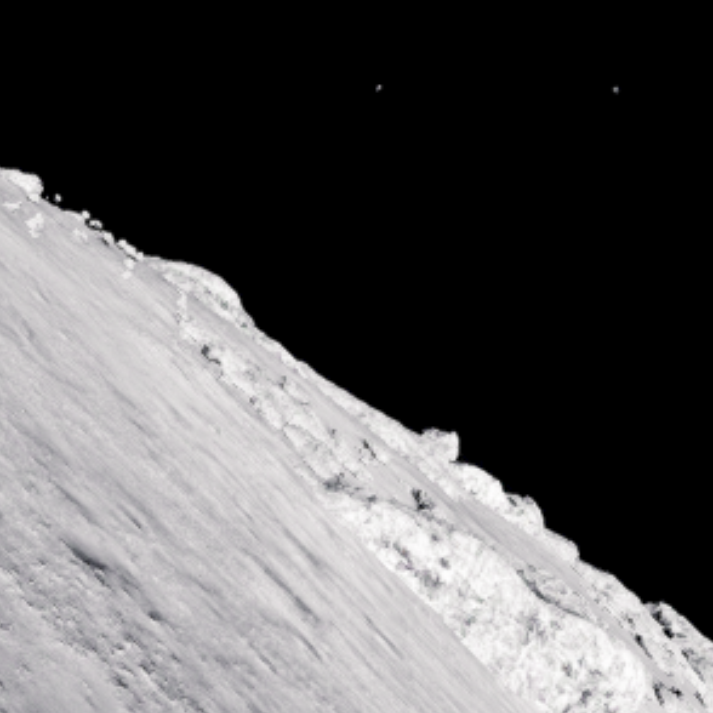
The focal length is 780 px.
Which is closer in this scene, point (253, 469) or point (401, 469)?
point (253, 469)

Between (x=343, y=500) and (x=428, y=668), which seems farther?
(x=343, y=500)

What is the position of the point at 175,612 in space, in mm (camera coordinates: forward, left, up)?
(8558, 1954, -2607)

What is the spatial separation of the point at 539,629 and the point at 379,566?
5.33m

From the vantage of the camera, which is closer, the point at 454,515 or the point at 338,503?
the point at 338,503

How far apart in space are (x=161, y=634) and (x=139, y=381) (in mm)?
8928

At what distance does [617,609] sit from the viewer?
5317 centimetres

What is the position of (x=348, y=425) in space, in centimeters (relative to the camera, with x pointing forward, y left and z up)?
(3192, 54, -250)

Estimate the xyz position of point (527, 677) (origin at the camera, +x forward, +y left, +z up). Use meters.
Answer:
(22.37, -4.09, -7.87)

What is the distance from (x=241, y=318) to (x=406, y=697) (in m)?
27.4

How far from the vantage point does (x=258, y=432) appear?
20982 mm

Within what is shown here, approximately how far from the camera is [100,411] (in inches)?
490

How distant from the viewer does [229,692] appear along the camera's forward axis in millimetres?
8058

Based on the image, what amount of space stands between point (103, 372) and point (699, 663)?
88795 millimetres

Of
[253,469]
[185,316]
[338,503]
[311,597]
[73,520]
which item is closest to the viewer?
[73,520]

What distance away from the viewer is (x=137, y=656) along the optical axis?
6.96 meters

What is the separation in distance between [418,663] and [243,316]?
84.3ft

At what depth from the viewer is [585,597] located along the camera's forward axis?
4698cm

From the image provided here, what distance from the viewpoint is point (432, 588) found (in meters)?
21.8

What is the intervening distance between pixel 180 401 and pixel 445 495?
2039 cm

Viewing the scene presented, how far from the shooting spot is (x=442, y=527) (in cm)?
2326

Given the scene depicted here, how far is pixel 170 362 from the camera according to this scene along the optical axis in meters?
19.5

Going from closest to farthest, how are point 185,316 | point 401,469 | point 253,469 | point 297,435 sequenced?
point 253,469, point 297,435, point 185,316, point 401,469
